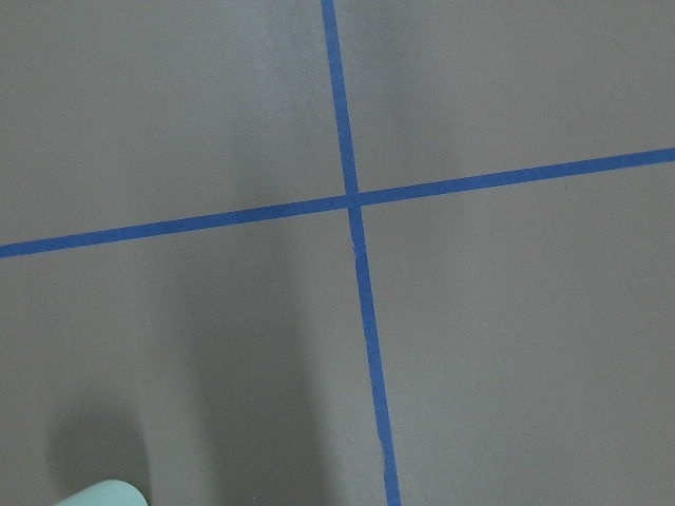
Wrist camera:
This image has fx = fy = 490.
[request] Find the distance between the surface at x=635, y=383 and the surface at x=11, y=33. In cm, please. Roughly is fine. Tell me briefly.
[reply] Approximately 56 cm.
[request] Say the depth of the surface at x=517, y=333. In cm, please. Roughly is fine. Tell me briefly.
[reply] Somewhere near 37 cm.
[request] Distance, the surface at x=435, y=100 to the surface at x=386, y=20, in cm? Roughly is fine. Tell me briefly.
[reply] That's roughly 7 cm.
